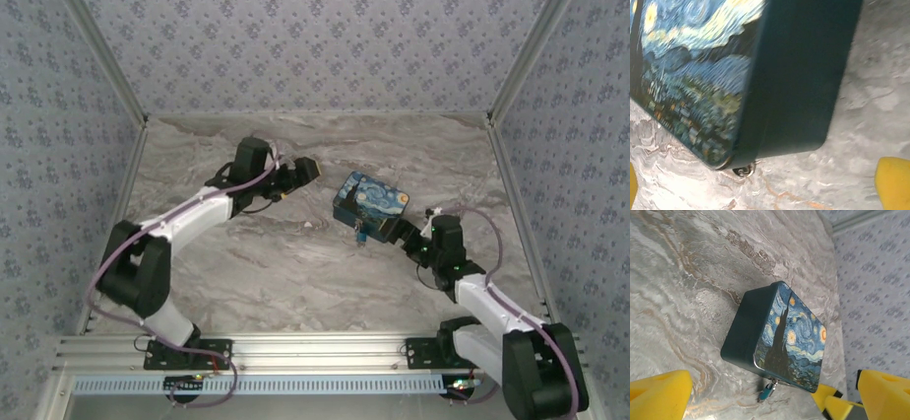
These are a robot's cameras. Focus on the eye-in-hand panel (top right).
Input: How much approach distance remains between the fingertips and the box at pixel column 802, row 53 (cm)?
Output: Approx. 3.6 cm.
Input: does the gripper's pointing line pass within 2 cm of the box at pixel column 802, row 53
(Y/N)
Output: N
